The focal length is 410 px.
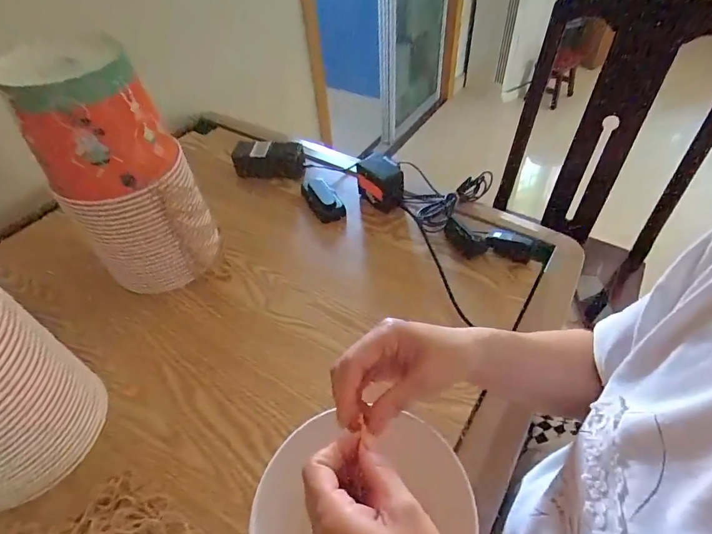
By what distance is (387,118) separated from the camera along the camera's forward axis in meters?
1.669

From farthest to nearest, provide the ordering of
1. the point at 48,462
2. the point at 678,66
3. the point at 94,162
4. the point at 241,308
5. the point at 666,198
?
the point at 666,198, the point at 678,66, the point at 241,308, the point at 94,162, the point at 48,462

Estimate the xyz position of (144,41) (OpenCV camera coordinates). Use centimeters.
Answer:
(-43.1, -46.1, 86.1)

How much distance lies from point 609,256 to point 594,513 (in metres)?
1.049

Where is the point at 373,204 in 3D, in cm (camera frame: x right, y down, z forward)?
(3.1, -10.8, 71.2)

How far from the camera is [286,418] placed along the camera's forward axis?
48.3cm

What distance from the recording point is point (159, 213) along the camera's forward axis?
1.762 ft

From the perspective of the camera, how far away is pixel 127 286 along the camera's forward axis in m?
0.622

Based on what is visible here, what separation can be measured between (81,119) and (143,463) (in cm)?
37.4

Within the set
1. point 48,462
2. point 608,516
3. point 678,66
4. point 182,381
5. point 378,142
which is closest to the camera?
point 608,516

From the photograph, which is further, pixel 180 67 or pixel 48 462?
pixel 180 67

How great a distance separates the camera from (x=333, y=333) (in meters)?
0.559

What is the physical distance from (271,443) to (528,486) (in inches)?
10.95

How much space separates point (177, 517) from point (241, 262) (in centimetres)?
34.9

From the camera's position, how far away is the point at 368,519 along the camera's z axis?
221mm

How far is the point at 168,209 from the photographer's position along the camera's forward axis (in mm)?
542

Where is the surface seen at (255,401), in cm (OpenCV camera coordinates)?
(-12.1, 16.2, 50.3)

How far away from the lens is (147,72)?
917 millimetres

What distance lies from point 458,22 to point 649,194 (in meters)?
0.696

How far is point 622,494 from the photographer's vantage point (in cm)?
27.0

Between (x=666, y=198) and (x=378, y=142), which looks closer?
(x=666, y=198)

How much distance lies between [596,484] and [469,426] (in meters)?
0.190

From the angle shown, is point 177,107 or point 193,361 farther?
point 177,107
